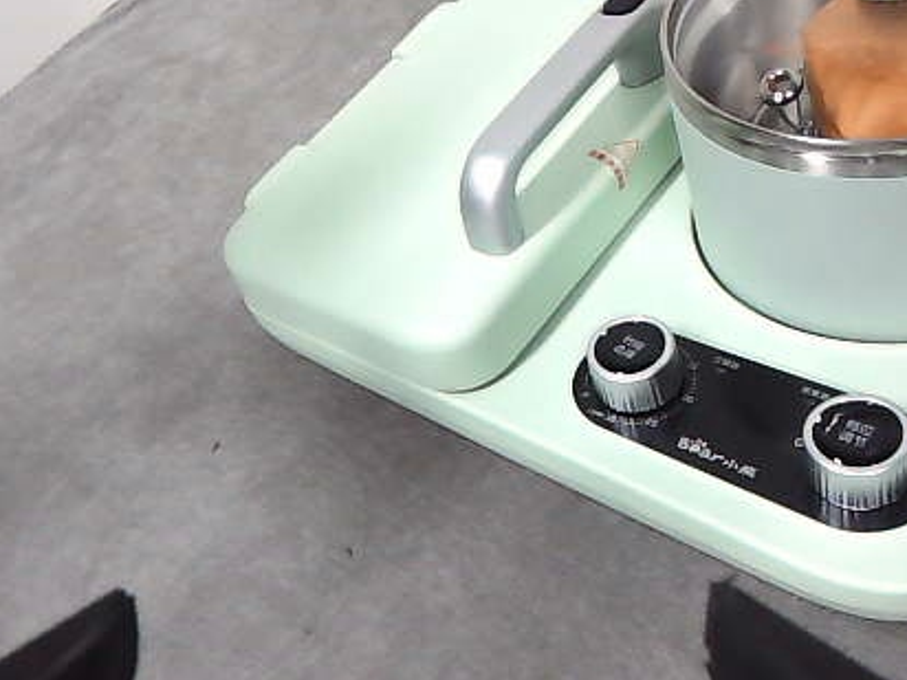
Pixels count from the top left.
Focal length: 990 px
The pot @ <899, 221>, left or right of the fingertips, and how much?
Answer:
5.9in to the right
How far does the arm still need to advance before the fingertips are even with the cooker @ <734, 496>?
Answer:
7.9in
What is the lateral distance, with direction, from the gripper tips to the potato @ <888, 67>?
Answer:
6.0in to the right
The gripper tips — how far from the lid @ <899, 12>?
Answer:
11.7in
how far is the cooker @ <734, 496> off the gripper centerline, left or right?
Answer:
4.2in to the right
Teleop check: in the wrist view, should I jog up or down to line up with the potato @ <888, 67>, and how far?
Answer:
2.0in up
